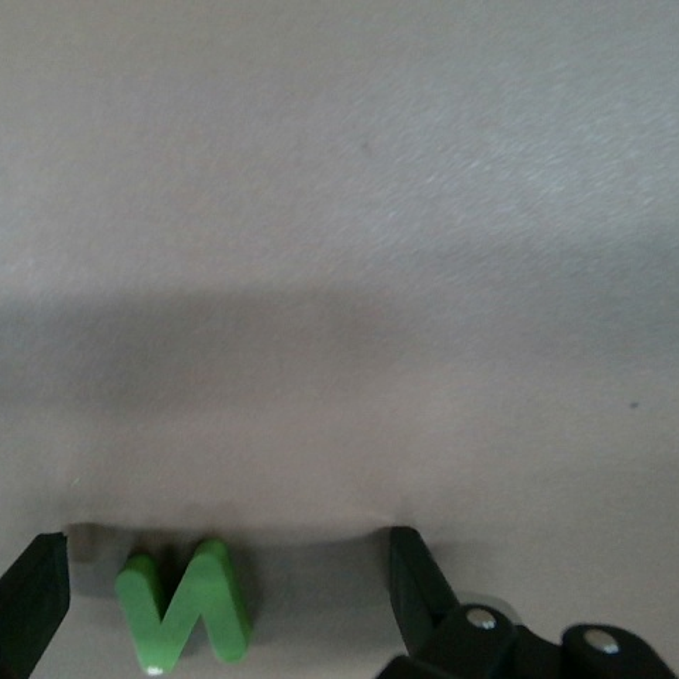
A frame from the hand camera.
How far does the green letter sit to either side of the jaws? In cm, please. Format: JSON Use signs: + is right. -> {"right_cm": -0.4}
